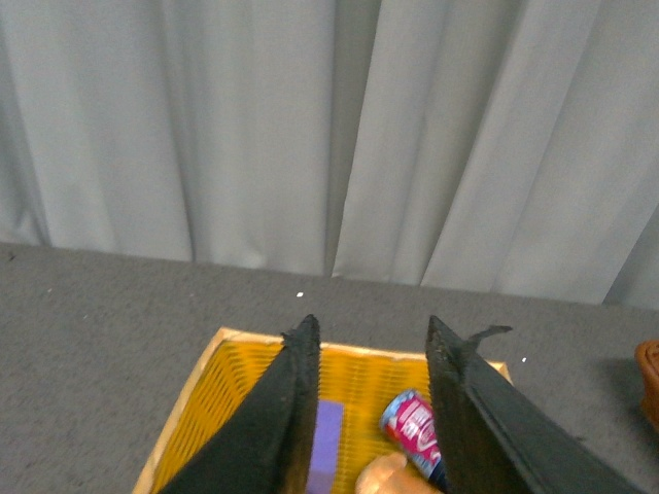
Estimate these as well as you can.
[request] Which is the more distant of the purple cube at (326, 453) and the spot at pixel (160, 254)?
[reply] spot at pixel (160, 254)
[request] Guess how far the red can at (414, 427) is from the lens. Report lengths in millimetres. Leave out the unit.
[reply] 344
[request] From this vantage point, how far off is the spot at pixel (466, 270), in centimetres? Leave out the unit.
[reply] 56
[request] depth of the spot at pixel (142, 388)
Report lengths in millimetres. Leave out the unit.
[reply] 411
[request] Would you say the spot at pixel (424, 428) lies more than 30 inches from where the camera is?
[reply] nope
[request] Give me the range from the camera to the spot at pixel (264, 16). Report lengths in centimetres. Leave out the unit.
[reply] 40
